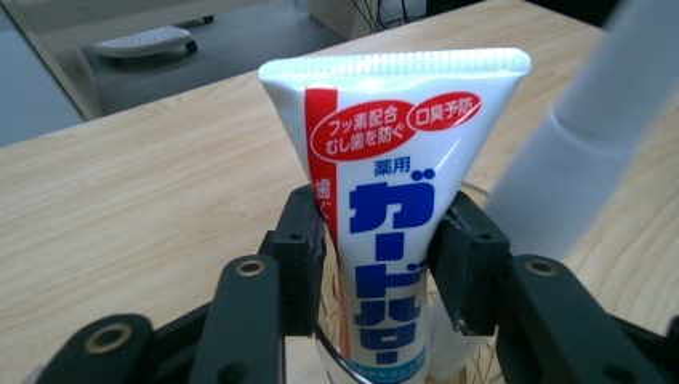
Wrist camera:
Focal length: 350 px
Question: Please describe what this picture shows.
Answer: A white toothpaste tube with blue and red Japanese lettering stands upright between the black jaws of a gripper, above a light wood-grain tabletop.

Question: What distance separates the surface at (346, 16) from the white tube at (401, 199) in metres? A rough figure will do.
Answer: 1.74m or so.

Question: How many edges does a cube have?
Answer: Twelve edges

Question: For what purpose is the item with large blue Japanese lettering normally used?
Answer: It is normally used for cleaning teeth.

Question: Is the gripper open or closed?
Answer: Partly closed, around an object

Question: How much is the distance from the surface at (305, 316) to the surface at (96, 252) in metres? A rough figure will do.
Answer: They're about 0.22m apart.

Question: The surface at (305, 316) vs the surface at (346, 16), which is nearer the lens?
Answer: The nearer one is the surface at (305, 316).

